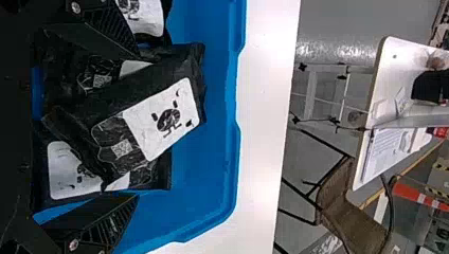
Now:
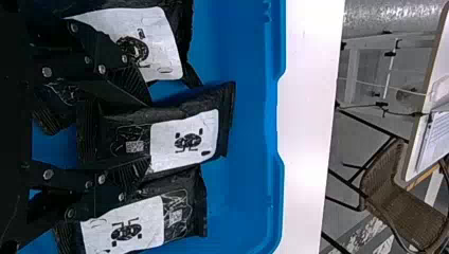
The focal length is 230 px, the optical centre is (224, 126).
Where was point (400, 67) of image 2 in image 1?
[352, 94]
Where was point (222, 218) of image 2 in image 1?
[182, 189]
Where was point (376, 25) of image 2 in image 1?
[333, 57]
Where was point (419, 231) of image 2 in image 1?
[365, 244]
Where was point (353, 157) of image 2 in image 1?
[310, 174]
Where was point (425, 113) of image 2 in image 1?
[368, 129]
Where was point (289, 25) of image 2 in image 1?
[253, 22]
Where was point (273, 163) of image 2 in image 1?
[231, 129]
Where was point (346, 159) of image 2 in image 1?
[305, 176]
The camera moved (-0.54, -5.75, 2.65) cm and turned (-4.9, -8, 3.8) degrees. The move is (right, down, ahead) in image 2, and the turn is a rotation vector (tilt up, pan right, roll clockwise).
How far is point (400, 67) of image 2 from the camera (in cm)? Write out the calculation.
Match in image 1: (352, 94)
Lens distortion: small
With the camera's turn undone = (352, 94) rotated by (4.9, 8, -3.8) degrees = (397, 59)
Parallax in y = 59 − 67 = -8 px, too small to triangulate
Depth by eye ≈ 210.9 cm
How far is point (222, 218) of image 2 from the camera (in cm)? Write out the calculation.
Match in image 1: (182, 189)
Lens distortion: small
With the camera's turn undone = (182, 189) rotated by (4.9, 8, -3.8) degrees = (219, 169)
Parallax in y = 169 − 218 = -49 px
Pixels from centre = 169 − 126 = 43 px
Depth = (focal length × move down − pixels from centre × move ahead) / parallax = (230 × (-5.75) − 43 × 2.65) / (-49) = (-1322.5 − 113.95) / (-49) = -1436.45 / (-49) = 29.3 cm
